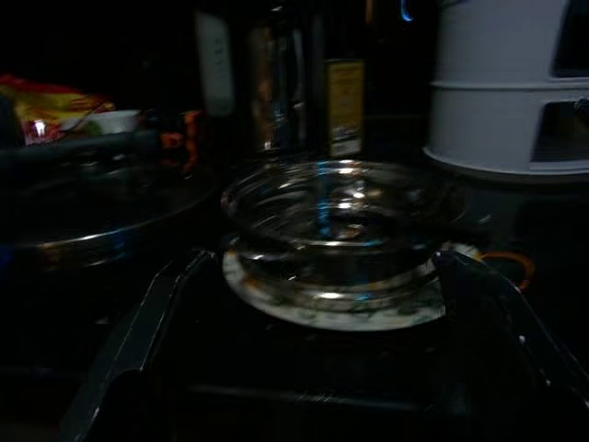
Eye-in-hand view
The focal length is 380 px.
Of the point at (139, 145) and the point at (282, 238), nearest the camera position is the point at (282, 238).
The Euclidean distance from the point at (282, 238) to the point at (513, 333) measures 13.1 cm.
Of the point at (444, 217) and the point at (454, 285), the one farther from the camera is the point at (444, 217).
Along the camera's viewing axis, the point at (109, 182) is 44.3 cm out.
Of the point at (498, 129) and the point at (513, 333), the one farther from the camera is the point at (498, 129).
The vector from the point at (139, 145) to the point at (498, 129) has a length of 44.1 cm.
